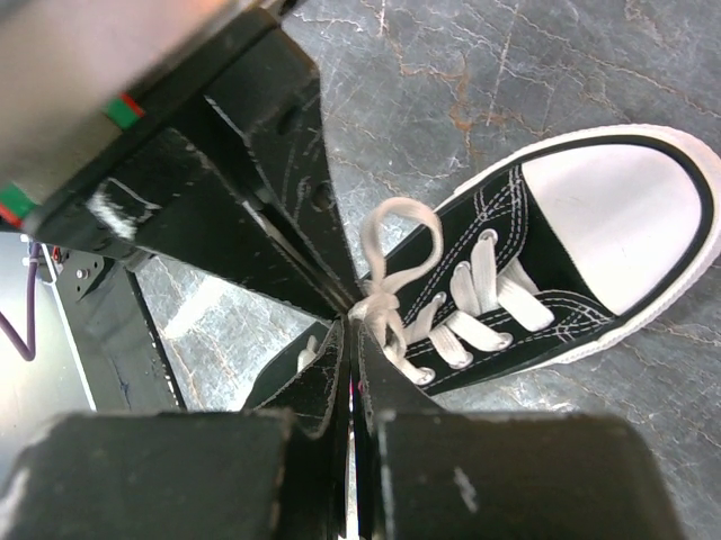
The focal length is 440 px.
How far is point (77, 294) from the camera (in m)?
0.43
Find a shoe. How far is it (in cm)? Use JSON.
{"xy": [561, 248], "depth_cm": 16.2}
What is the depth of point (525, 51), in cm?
21.3
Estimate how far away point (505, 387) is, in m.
0.22
